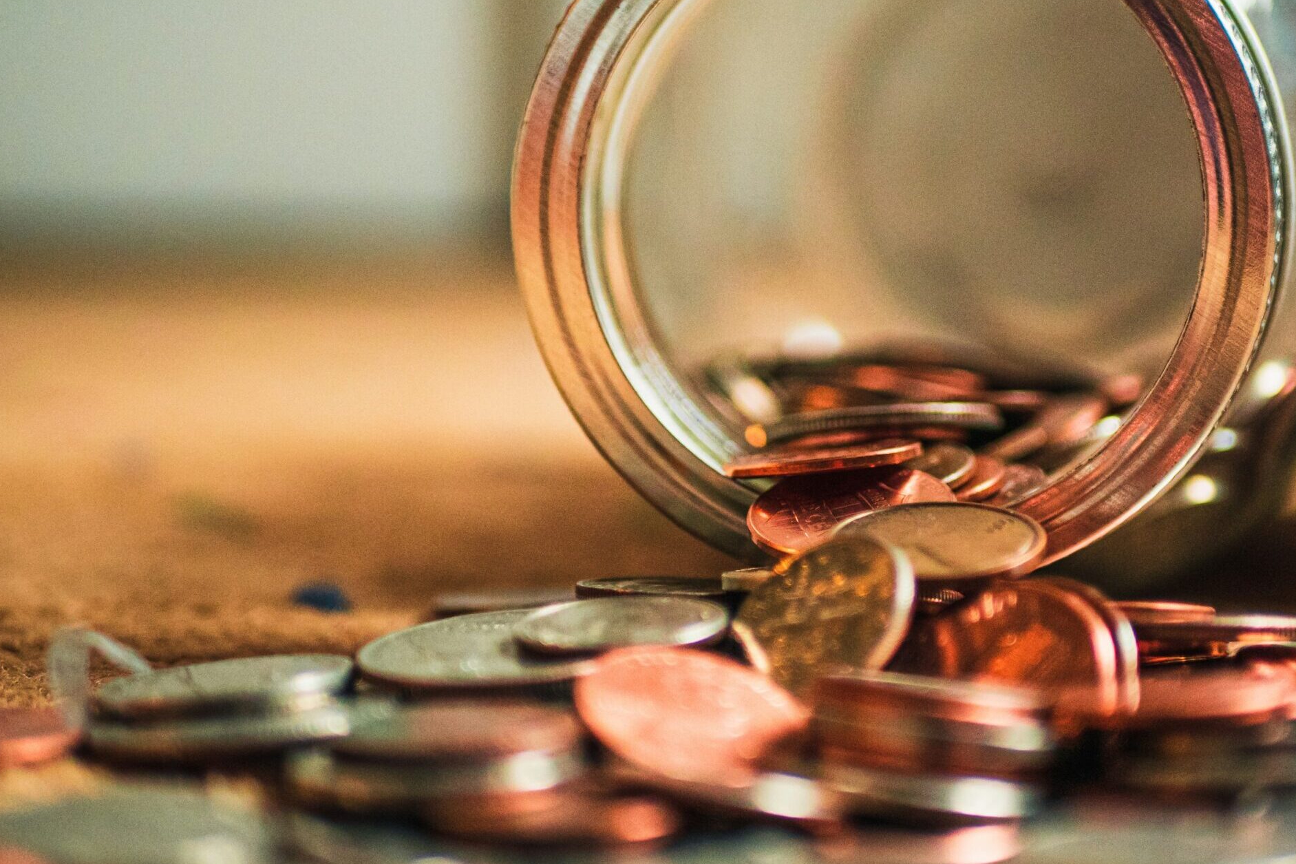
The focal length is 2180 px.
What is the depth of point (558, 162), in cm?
21.7
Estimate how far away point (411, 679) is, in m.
0.18
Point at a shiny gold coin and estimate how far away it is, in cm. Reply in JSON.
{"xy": [955, 538], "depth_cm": 19.3}
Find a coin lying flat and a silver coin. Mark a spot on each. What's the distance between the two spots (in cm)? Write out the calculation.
Coin lying flat: pixel (217, 736), depth ≈ 17.5 cm
Silver coin: pixel (422, 778), depth ≈ 16.3 cm
Offset in the image plane ≈ 1.9 cm
Depth offset = 17.5 - 16.3 = 1.2 cm
Straight-line distance = √(offset in the image plane² + depth offset²) = √(1.9² + 1.2²) = 2.2 cm
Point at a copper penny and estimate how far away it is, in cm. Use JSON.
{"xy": [557, 818], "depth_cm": 16.1}
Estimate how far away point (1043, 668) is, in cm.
18.1
